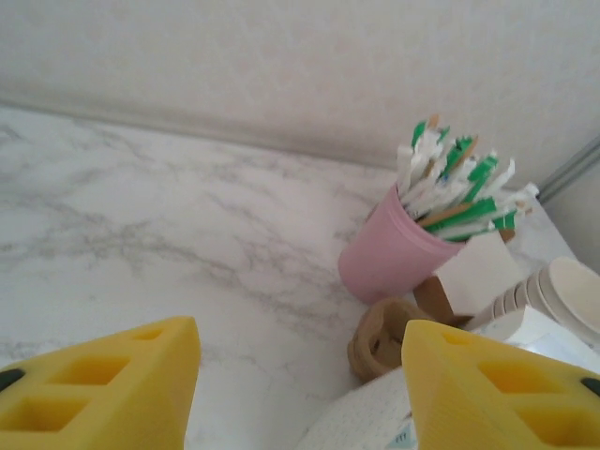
What's the camera's distance to the point at (267,43)? Answer in a sentence.
Answer:
I'd estimate 499mm.
What's the range from the camera to the point at (16,84)? Answer in a sentence.
Answer:
The point at (16,84) sits about 501mm away.
How far does the camera sit from the point at (412,119)? Tell me briefly.
Answer:
Close to 645mm.
How far does the camera sit from the point at (369,306)? Tell me briefly.
Answer:
Looks like 497mm.
How far does the point at (548,217) lie from the point of view of this shot? Tell me briefly.
Answer:
Depth: 857mm.
